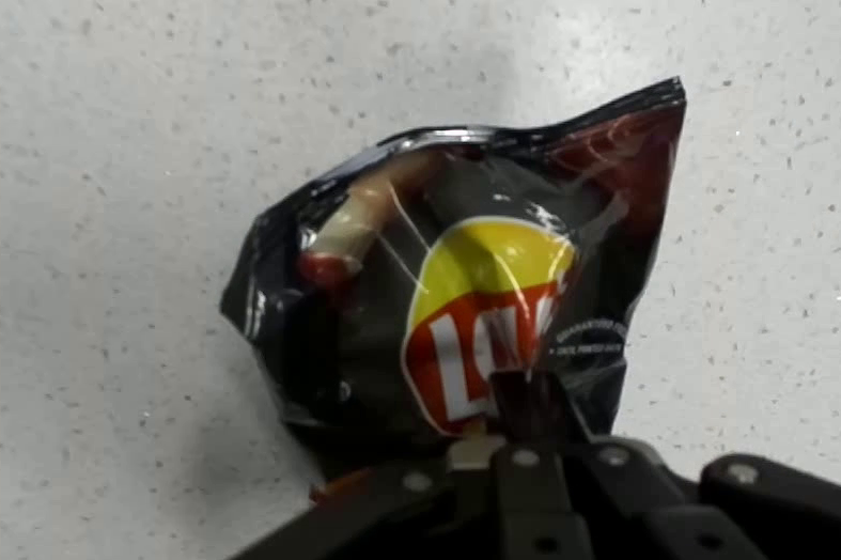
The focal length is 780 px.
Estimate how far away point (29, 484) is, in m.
0.287
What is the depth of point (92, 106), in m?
0.239
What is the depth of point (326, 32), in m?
0.237
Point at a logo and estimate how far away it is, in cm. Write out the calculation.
Location: (498, 262)
Edges: (434, 426), (514, 219)
Span in pixels = √((514 - 434)² + (426 - 219)²) = 222 px
Physical span ≈ 4.7 cm
Depth = focal length · physical span / span in pixels = 780 · 4.7 / 222 = 16.5 cm
